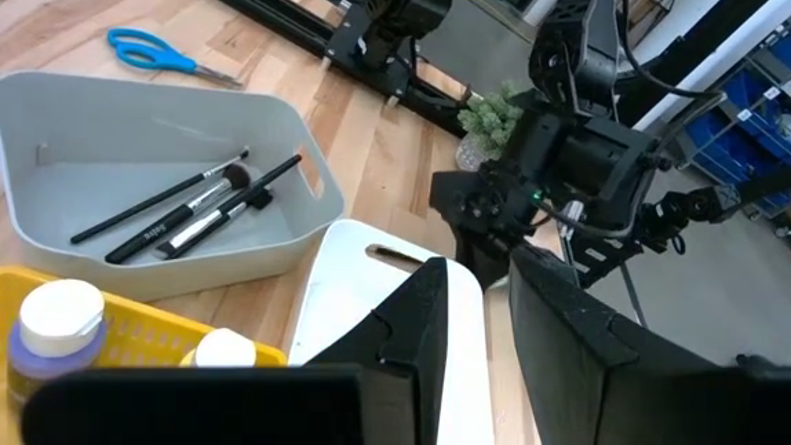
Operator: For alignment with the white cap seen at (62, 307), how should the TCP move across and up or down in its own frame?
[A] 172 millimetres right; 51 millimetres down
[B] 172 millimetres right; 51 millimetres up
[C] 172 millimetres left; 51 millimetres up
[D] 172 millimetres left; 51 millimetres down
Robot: [D] 172 millimetres left; 51 millimetres down
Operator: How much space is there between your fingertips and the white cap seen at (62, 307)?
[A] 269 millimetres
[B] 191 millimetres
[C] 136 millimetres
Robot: [B] 191 millimetres
